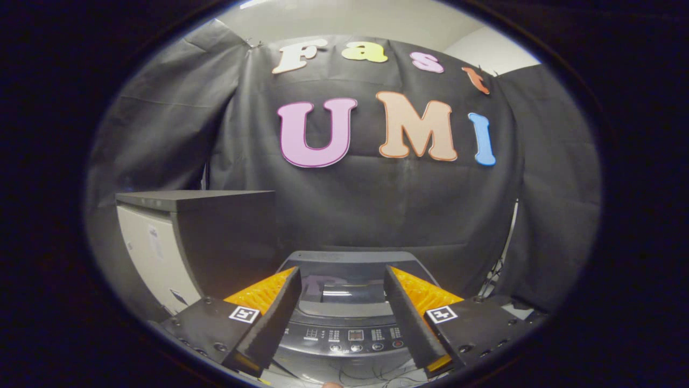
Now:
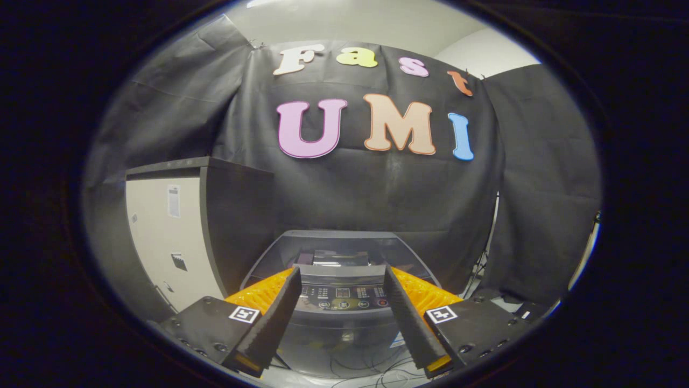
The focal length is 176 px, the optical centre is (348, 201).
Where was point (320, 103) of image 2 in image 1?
[326, 104]
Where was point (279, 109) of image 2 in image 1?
[280, 111]
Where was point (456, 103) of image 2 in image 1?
[475, 101]
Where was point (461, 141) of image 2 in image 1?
[483, 144]
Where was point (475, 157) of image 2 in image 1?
[496, 162]
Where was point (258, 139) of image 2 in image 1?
[258, 146]
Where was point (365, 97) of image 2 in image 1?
[377, 95]
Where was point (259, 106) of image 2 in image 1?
[258, 109]
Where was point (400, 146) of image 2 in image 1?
[419, 152]
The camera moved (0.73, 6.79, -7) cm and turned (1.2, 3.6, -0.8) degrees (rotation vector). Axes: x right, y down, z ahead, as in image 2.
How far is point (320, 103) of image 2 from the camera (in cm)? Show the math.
Match in image 1: (326, 104)
Lens distortion: too large to triangulate
Depth by eye: about 61.8 cm
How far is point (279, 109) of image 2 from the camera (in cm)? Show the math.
Match in image 1: (280, 111)
Lens distortion: too large to triangulate
Depth by eye: about 62.3 cm
